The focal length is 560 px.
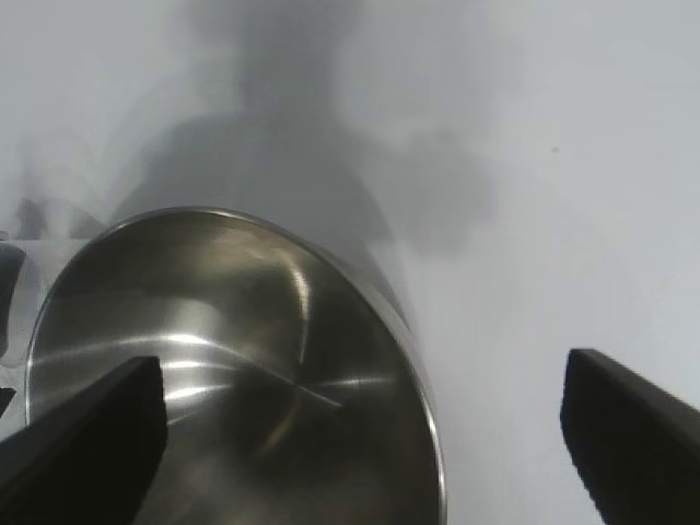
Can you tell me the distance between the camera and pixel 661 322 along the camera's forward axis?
252mm

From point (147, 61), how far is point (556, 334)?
0.884 feet

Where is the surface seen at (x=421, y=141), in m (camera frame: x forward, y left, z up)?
(0.282, -0.034, 0.055)

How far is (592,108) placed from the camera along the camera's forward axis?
0.259 meters

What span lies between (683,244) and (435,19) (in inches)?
6.13

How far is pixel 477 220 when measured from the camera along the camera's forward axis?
27.5 centimetres

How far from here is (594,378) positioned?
10.7 cm

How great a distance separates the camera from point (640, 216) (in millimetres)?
254

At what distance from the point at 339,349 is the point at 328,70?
0.145 meters

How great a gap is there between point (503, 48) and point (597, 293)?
0.405 ft

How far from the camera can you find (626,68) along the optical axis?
0.254 m

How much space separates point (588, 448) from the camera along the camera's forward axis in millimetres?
111

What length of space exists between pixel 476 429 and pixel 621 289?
0.095m

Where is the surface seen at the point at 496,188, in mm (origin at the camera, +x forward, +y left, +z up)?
(272, -69, 30)

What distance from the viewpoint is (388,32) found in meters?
0.286

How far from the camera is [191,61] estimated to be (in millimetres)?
320

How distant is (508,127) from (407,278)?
8.8 centimetres

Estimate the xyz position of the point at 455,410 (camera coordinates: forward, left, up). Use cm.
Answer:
(28.0, -5.1, -8.0)
